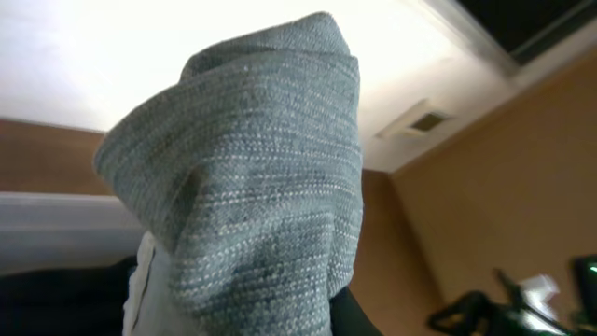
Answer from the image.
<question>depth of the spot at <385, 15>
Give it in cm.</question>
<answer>It's about 39.3 cm away.</answer>
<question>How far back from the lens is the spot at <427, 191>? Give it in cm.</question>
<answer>That's 81.3 cm.</answer>
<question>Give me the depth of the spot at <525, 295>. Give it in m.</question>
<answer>Depth: 0.359 m.</answer>
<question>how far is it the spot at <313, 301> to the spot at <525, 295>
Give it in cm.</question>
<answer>My estimate is 41.6 cm.</answer>
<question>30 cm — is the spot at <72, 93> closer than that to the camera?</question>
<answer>nope</answer>
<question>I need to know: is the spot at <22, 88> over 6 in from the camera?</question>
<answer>yep</answer>
